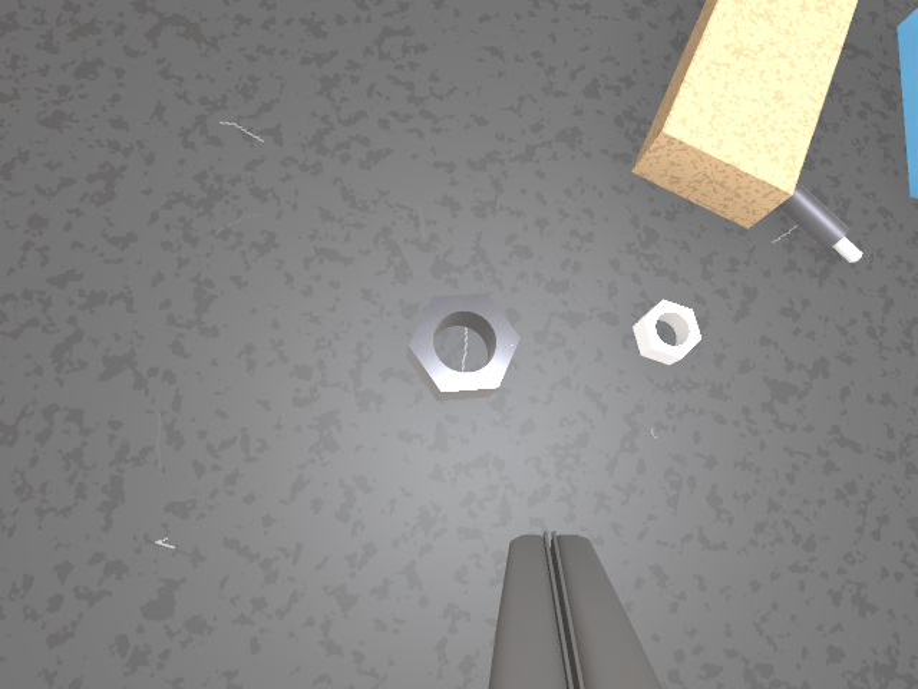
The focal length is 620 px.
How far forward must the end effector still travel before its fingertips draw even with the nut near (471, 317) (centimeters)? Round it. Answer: 10 cm
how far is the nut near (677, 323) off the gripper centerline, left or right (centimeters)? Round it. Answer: right by 6 cm
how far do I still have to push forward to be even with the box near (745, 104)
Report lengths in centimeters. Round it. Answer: 16 cm
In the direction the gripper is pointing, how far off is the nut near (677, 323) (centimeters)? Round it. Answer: 12 cm
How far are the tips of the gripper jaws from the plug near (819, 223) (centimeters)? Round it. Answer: 19 cm
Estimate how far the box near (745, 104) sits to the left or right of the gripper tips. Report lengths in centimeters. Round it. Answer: right by 9 cm
